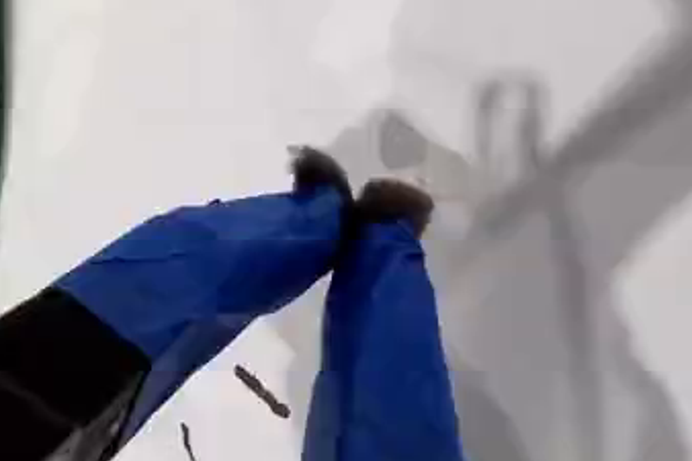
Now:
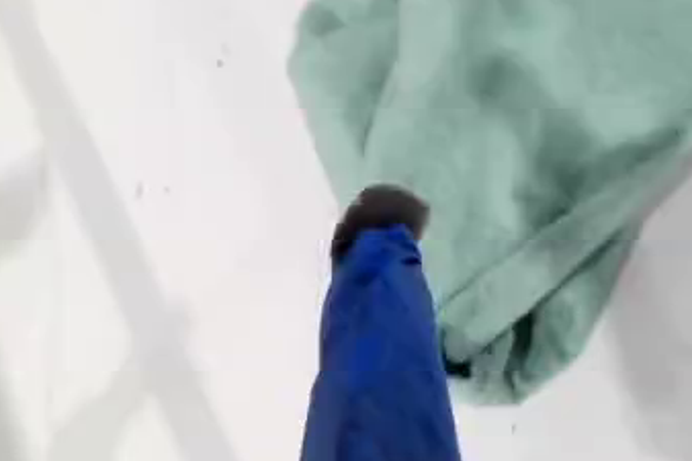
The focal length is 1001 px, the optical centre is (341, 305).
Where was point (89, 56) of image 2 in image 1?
out of view
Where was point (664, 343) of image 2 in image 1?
[20, 32]
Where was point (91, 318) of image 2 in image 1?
out of view
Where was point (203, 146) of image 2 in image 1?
out of view
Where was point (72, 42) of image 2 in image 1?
out of view
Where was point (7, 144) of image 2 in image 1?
out of view
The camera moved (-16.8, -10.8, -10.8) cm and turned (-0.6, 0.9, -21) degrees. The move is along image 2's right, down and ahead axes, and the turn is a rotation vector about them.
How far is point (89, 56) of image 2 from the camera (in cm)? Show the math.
Same point in image 1: out of view, so can't triangulate
Depth by eye ≈ 59.7 cm
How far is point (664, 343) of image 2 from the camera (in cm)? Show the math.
Same point in image 1: (20, 32)
Lens distortion: small
Corrected for the turn = (20, 32) rotated by (0.6, -0.9, 21) degrees = (124, -81)
Disparity in x = 124 − 664 = -540 px
Pixels from centre = 124 − 341 = -217 px
Depth = (focal length × move right − pixels from centre × move ahead) / disparity = (1001 × (-16.8) − (-217) × (-10.8)) / (-540) = (-16816.8 − 2343.6) / (-540) = -19160.4 / (-540) = 35.5 cm
